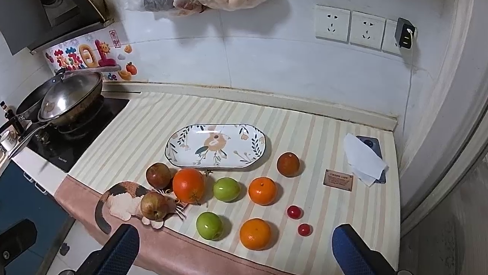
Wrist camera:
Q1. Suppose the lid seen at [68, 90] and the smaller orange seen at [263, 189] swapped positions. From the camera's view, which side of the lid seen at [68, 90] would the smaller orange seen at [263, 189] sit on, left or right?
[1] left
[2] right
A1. [1] left

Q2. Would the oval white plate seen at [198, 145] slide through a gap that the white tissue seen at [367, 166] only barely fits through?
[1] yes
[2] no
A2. [2] no

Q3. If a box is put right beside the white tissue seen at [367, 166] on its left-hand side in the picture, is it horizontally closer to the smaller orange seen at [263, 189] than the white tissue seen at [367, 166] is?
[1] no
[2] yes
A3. [2] yes

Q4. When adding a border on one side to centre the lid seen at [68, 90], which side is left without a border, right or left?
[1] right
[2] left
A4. [1] right

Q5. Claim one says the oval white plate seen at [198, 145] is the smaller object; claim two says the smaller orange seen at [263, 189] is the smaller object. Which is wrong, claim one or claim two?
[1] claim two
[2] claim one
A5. [2] claim one

